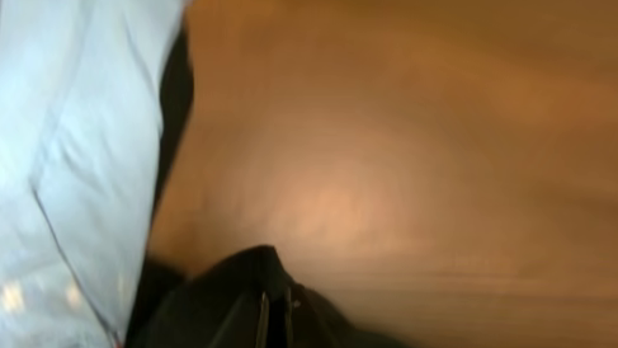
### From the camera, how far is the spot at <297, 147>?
about 451 millimetres

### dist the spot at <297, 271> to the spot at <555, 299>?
about 289 millimetres

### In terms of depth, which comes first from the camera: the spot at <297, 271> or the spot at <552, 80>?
the spot at <297, 271>

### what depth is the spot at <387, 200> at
about 461 millimetres

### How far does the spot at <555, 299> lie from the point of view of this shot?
about 480 millimetres

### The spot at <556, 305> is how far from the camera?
about 479 millimetres

